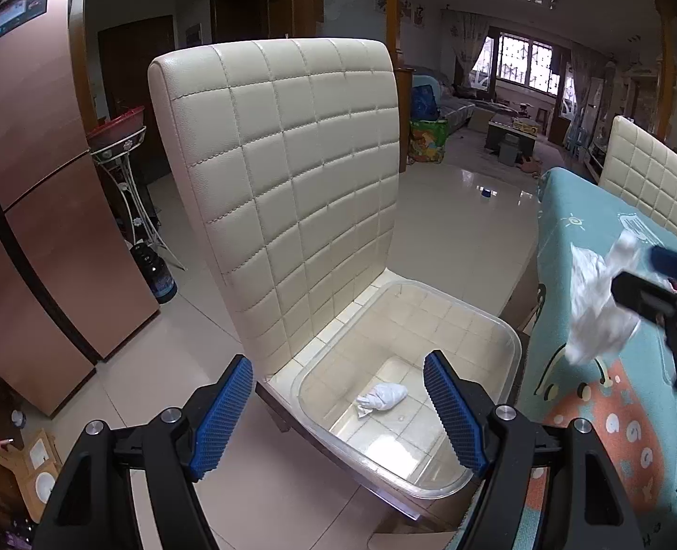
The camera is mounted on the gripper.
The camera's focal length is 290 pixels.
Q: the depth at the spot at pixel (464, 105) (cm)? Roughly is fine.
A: 338
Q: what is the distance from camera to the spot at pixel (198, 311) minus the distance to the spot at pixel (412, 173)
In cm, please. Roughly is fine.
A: -104
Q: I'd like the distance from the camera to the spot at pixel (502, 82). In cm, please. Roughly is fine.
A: 394
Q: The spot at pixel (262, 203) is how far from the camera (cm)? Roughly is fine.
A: 31
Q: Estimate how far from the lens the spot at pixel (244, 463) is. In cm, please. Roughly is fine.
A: 70
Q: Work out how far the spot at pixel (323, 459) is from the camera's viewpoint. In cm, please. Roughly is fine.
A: 73
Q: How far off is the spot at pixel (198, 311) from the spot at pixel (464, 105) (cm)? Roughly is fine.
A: 419
